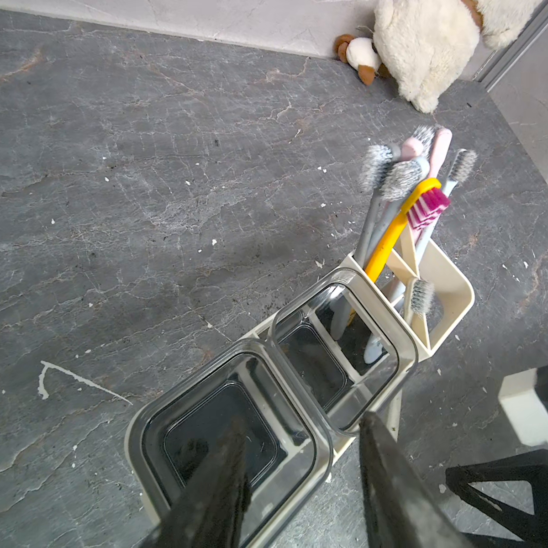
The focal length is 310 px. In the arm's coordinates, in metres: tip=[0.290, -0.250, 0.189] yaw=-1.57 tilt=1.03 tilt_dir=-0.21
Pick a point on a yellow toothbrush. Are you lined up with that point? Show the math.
Yellow toothbrush: at (385, 246)
Where the gripper would land if lowered vertically: (230, 445)
Error right in the image: about 0.074 m
Error up in the image: about 0.109 m
Image right, in the arm's axes = (cos(yaw), sin(yaw)) = (cos(-1.57), sin(-1.57)) = (0.001, -1.000)
Image up, in the arm's axes = (-sin(yaw), cos(yaw)) = (1.000, 0.001)
Move = error right * image right + error up * image up = 0.074 * (0.001, -1.000) + 0.109 * (1.000, 0.001) = (0.109, -0.074) m
New position = tip + move = (0.290, -0.250) + (0.109, -0.074) = (0.399, -0.324) m
Distance to move = sqrt(0.109^2 + (-0.074)^2) = 0.132 m
Lined up (within 0.02 m)? 0.132 >= 0.02, so no
